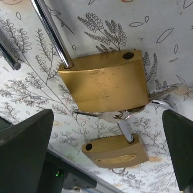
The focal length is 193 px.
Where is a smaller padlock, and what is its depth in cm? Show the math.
Pixel: (115, 150)
Edges: (87, 156), (145, 148)
Span in the image = sqrt((145 - 87)^2 + (156 - 148)^2) = 59 px
Actual span: about 6.8 cm
Distance = focal length * actual span / span in the image = 193 * 6.8 / 59 = 22.2 cm
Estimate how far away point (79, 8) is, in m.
0.108
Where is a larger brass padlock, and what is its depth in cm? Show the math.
Pixel: (105, 79)
Edges: (68, 89), (146, 77)
Span in the image = sqrt((146 - 68)^2 + (89 - 77)^2) = 79 px
Actual span: about 5.6 cm
Distance = focal length * actual span / span in the image = 193 * 5.6 / 79 = 13.7 cm
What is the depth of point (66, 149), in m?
0.250
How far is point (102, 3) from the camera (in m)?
0.106
